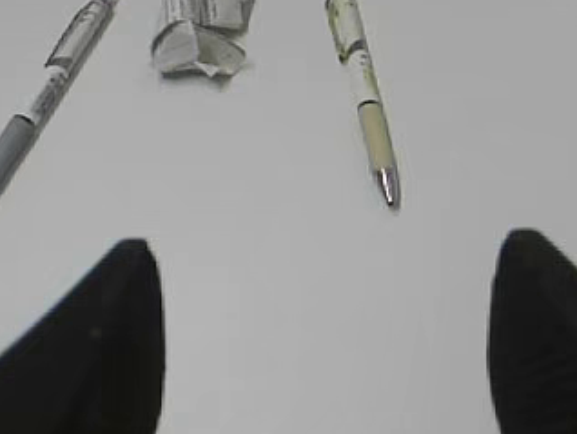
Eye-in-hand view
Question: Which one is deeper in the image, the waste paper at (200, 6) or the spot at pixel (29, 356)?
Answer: The waste paper at (200, 6).

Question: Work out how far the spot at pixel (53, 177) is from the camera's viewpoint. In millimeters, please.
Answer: 416 millimeters.

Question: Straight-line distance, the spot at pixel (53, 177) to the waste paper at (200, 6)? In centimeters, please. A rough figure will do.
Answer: 11 centimeters.

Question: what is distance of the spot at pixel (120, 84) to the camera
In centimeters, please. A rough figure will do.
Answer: 44 centimeters.

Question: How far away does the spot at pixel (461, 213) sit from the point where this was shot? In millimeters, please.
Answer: 388 millimeters.

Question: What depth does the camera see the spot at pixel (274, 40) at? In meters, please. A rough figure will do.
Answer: 0.45 meters.

